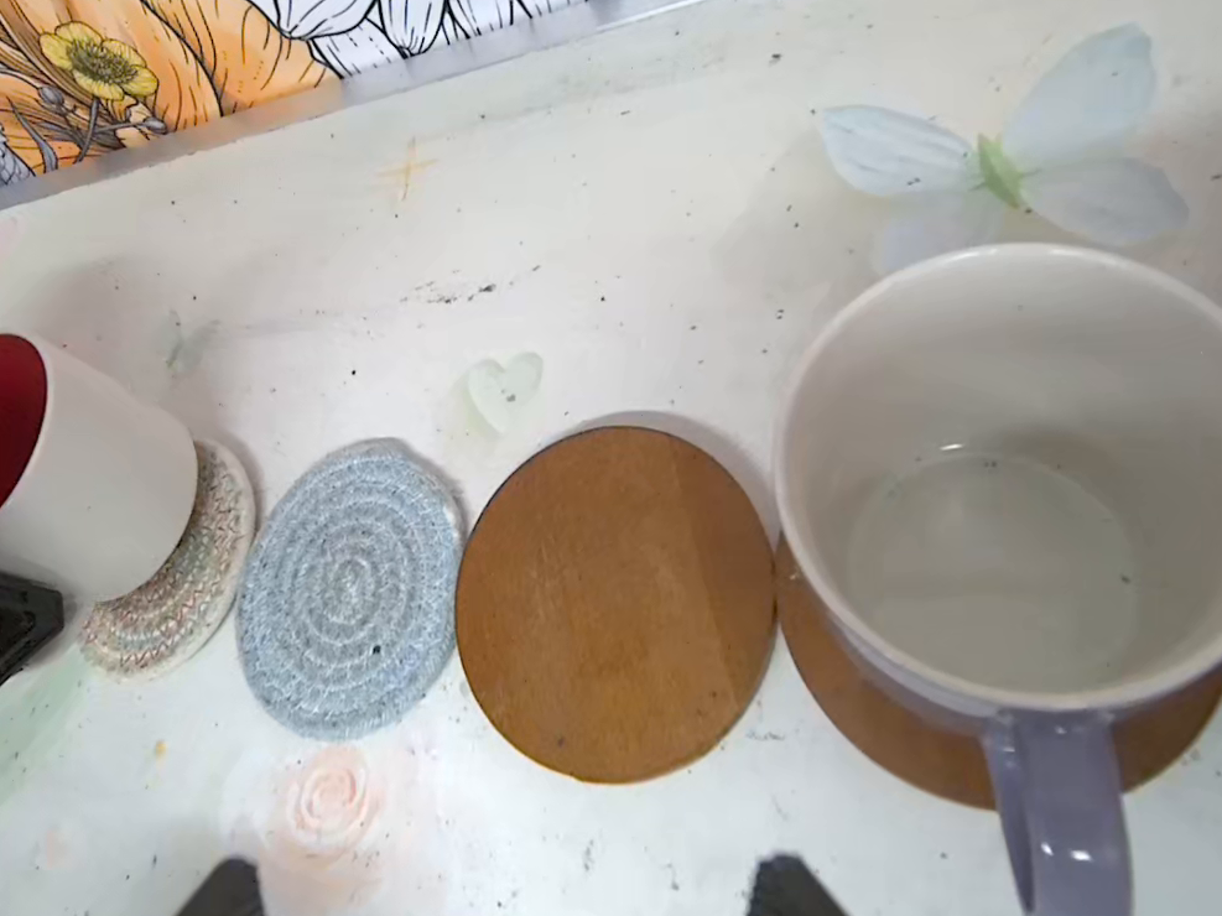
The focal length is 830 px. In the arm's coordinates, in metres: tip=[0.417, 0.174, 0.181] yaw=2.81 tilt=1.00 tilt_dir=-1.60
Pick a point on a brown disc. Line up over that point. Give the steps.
Brown disc: at (613, 599)
Spot straight below the gripper: (758, 884)
Error right in the picture ≈ -0.034 m
Error up in the picture ≈ 0.077 m
Picture right, in the arm's axes = (cos(yaw), sin(yaw)) = (cos(2.81), sin(2.81)) = (-0.946, 0.326)
Picture up, in the arm's axes = (-sin(yaw), cos(yaw)) = (-0.326, -0.946)
Move = error right * picture right + error up * picture up = -0.034 * (-0.946, 0.326) + 0.077 * (-0.326, -0.946) = (0.007, -0.084) m
New position = tip + move = (0.417, 0.174) + (0.007, -0.084) = (0.424, 0.090) m
Distance to move = sqrt(0.007^2 + (-0.084)^2) = 0.084 m
Lined up to begin with (within 0.02 m)? 0.084 >= 0.02, so no
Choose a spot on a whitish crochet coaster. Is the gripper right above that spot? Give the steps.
Whitish crochet coaster: at (180, 594)
Spot straight below the gripper: (758, 884)
Error right in the picture ≈ -0.227 m
Error up in the picture ≈ 0.105 m
Picture right, in the arm's axes = (cos(yaw), sin(yaw)) = (cos(2.81), sin(2.81)) = (-0.946, 0.326)
Picture up, in the arm's axes = (-sin(yaw), cos(yaw)) = (-0.326, -0.946)
Move = error right * picture right + error up * picture up = -0.227 * (-0.946, 0.326) + 0.105 * (-0.326, -0.946) = (0.181, -0.173) m
New position = tip + move = (0.417, 0.174) + (0.181, -0.173) = (0.598, 0.001) m
Distance to move = sqrt(0.181^2 + (-0.173)^2) = 0.250 m
Lined up (within 0.02 m)? 0.250 >= 0.02, so no
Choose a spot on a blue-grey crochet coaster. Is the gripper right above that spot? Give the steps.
Blue-grey crochet coaster: at (348, 589)
Spot straight below the gripper: (758, 884)
Error right in the picture ≈ -0.141 m
Error up in the picture ≈ 0.096 m
Picture right, in the arm's axes = (cos(yaw), sin(yaw)) = (cos(2.81), sin(2.81)) = (-0.946, 0.326)
Picture up, in the arm's axes = (-sin(yaw), cos(yaw)) = (-0.326, -0.946)
Move = error right * picture right + error up * picture up = -0.141 * (-0.946, 0.326) + 0.096 * (-0.326, -0.946) = (0.102, -0.137) m
New position = tip + move = (0.417, 0.174) + (0.102, -0.137) = (0.519, 0.037) m
Distance to move = sqrt(0.102^2 + (-0.137)^2) = 0.171 m
Lined up (within 0.02 m)? 0.171 >= 0.02, so no
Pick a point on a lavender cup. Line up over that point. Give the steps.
Lavender cup: at (1038, 492)
Spot straight below the gripper: (758, 884)
Error right in the picture ≈ 0.090 m
Error up in the picture ≈ 0.089 m
Picture right, in the arm's axes = (cos(yaw), sin(yaw)) = (cos(2.81), sin(2.81)) = (-0.946, 0.326)
Picture up, in the arm's axes = (-sin(yaw), cos(yaw)) = (-0.326, -0.946)
Move = error right * picture right + error up * picture up = 0.090 * (-0.946, 0.326) + 0.089 * (-0.326, -0.946) = (-0.114, -0.055) m
New position = tip + move = (0.417, 0.174) + (-0.114, -0.055) = (0.303, 0.119) m
Distance to move = sqrt((-0.114)^2 + (-0.055)^2) = 0.127 m
Lined up to begin with (within 0.02 m)? 0.127 >= 0.02, so no
